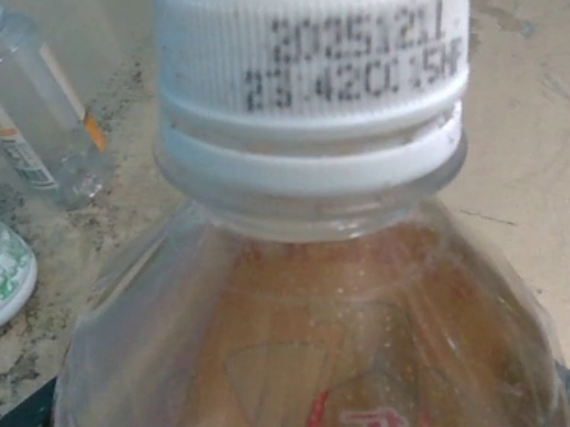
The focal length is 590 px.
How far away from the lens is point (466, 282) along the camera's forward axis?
67 millimetres

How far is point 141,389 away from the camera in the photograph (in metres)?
0.064

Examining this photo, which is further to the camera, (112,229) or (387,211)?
(112,229)

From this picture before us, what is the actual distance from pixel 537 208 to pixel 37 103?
291 millimetres

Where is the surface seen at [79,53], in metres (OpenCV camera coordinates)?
(-0.188, -0.146, 0.537)

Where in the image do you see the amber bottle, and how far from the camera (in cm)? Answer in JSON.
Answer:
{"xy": [305, 379], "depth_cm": 6.0}

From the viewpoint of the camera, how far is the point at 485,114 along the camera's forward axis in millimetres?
377

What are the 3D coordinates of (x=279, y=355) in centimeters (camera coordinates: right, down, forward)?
(0.0, 1.4, 6.0)

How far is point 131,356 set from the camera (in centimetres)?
6.7

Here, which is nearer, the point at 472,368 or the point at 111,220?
the point at 472,368

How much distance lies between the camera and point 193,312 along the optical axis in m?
0.064

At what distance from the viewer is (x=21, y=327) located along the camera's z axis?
0.352m

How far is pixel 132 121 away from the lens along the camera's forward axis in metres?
0.454

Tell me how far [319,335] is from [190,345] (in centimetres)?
1.4

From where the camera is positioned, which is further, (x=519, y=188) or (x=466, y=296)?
(x=519, y=188)

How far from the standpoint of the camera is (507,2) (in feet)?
1.473

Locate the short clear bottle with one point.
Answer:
(9,93)

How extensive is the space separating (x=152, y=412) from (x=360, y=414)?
2.1 centimetres

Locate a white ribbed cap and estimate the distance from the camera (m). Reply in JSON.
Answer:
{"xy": [308, 61], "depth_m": 0.043}
